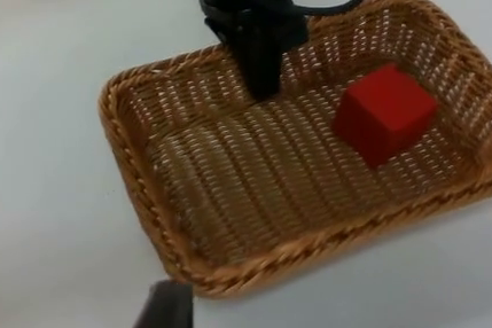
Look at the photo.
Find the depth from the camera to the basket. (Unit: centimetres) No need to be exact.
46 cm
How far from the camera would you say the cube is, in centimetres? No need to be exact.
56 cm
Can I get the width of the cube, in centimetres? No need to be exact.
7 cm
